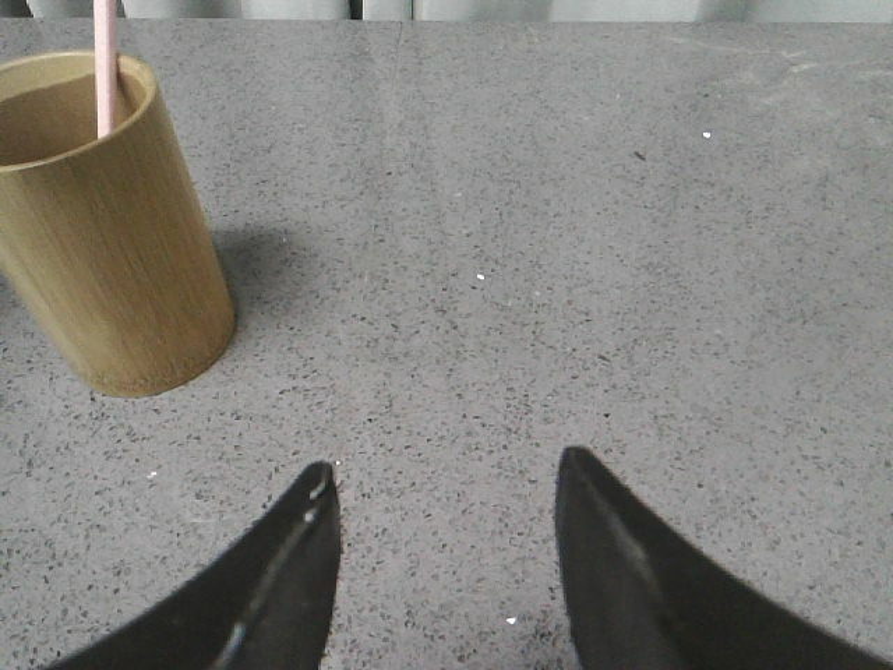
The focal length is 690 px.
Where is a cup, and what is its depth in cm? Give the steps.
Position in the image: (109, 258)
Edge pixels: (39, 56), (151, 392)
Apparent size = sqrt((151 - 39)^2 + (392 - 56)^2) = 354 px
Real size ≈ 14.5 cm
Distance = focal length * real size / apparent size = 690 * 14.5 / 354 = 28.3 cm
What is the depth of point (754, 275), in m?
0.372
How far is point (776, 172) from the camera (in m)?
0.434
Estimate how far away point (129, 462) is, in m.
0.297
